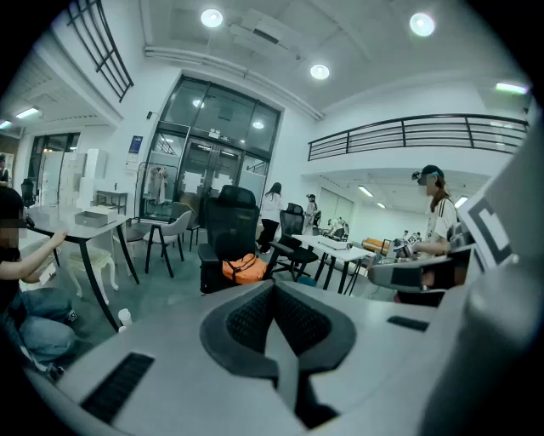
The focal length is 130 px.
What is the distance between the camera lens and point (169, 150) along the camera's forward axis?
9.008ft

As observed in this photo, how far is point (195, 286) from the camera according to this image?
126.0 centimetres

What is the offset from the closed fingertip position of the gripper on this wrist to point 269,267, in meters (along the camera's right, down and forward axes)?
(-0.027, 0.384, 0.973)

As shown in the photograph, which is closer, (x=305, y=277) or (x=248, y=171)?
(x=305, y=277)

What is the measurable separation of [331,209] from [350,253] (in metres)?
4.981

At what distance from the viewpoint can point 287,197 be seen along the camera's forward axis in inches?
168.50

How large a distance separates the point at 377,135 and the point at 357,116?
107.8 centimetres

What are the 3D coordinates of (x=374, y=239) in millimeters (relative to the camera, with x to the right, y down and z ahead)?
(4882, 1038, 5100)

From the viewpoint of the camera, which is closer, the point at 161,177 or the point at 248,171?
the point at 161,177

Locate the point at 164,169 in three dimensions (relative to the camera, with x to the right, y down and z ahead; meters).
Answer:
(-2.561, -1.152, 2.469)

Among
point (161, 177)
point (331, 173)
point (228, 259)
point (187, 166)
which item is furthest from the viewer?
point (331, 173)

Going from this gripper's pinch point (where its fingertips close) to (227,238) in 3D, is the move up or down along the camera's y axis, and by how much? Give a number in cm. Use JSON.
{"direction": "down", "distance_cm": 11.6}

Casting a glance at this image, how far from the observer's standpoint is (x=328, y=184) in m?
5.255

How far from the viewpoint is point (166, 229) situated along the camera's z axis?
3.779ft

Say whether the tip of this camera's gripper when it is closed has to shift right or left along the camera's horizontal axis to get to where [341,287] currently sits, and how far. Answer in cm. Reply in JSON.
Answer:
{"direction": "right", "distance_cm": 86.2}

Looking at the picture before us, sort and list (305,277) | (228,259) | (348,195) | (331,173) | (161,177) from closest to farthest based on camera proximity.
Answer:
1. (228,259)
2. (305,277)
3. (161,177)
4. (331,173)
5. (348,195)

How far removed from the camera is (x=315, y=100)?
345.2 cm

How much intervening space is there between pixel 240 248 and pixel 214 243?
0.773 ft

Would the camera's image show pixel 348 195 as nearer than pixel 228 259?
No

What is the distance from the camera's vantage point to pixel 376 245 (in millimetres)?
4994

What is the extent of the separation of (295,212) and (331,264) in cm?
114.5

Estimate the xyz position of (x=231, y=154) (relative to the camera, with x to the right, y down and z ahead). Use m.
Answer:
(-1.190, -1.905, 3.566)

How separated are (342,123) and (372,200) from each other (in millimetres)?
3781

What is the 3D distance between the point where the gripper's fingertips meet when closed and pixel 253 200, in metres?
1.092

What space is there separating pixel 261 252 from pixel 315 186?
3539 mm

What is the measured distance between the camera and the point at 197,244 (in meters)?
2.359

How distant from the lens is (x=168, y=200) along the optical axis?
2.884m
